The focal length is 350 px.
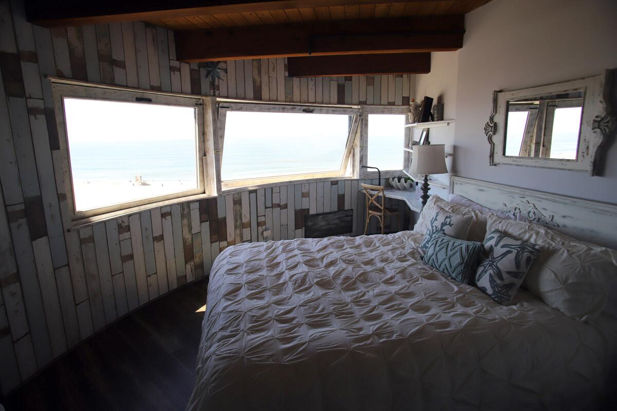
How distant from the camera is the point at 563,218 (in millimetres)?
2234

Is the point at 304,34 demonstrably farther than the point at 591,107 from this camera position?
Yes

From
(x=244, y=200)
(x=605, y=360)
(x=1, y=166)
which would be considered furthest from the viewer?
(x=244, y=200)

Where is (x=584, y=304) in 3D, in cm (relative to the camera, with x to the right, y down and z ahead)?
(138, 49, 173)

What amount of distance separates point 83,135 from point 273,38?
70.7 inches

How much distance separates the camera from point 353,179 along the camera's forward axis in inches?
189

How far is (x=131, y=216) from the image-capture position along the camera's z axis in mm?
2965

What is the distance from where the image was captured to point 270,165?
439 cm

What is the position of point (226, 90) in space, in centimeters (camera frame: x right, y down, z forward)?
(-86, -121, 364)

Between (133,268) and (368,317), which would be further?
(133,268)

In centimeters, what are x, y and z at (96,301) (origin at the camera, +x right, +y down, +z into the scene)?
(-165, 75, 270)

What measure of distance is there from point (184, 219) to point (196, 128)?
947mm

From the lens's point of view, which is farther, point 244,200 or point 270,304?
point 244,200

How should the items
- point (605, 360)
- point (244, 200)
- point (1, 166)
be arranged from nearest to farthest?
point (605, 360) → point (1, 166) → point (244, 200)

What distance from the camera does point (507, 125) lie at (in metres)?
2.73

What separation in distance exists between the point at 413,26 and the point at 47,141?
10.1 feet

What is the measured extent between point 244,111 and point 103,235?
1.96m

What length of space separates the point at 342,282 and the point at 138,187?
7.15 ft

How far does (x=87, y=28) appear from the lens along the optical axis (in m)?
2.50

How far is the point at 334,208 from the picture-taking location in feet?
15.6

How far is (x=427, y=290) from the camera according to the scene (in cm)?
205

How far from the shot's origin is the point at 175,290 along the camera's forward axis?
3461 mm

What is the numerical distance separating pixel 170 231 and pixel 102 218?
2.27 ft
